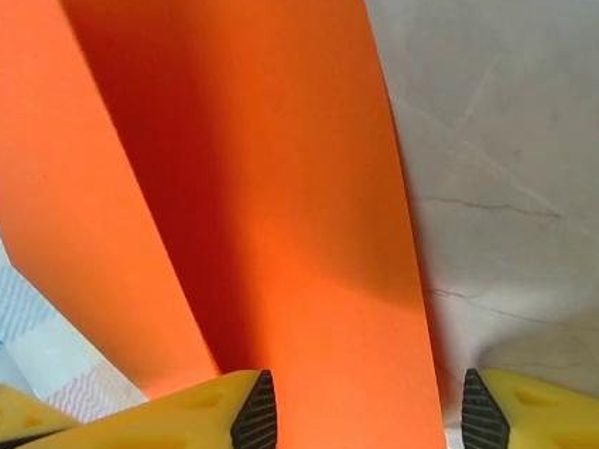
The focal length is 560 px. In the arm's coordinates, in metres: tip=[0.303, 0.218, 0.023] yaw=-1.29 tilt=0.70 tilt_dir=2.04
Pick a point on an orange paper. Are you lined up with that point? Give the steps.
Orange paper: at (222, 31)
Where the gripper would land, going straight down: (405, 358)
Error right in the image ≈ -0.037 m
Error up in the image ≈ 0.053 m
Image right, in the arm's axes = (cos(yaw), sin(yaw)) = (cos(-1.29), sin(-1.29)) = (0.277, -0.961)
Image up, in the arm's axes = (-sin(yaw), cos(yaw)) = (0.961, 0.277)
Move = error right × image right + error up × image up = -0.037 × (0.277, -0.961) + 0.053 × (0.961, 0.277) = (0.041, 0.050) m
Goal = tip + move = (0.303, 0.218) + (0.041, 0.050) = (0.344, 0.268) m
Length of the move = √(0.041² + 0.050²) = 0.065 m
Lined up (within 0.02 m)? 0.065 ≥ 0.02, so no
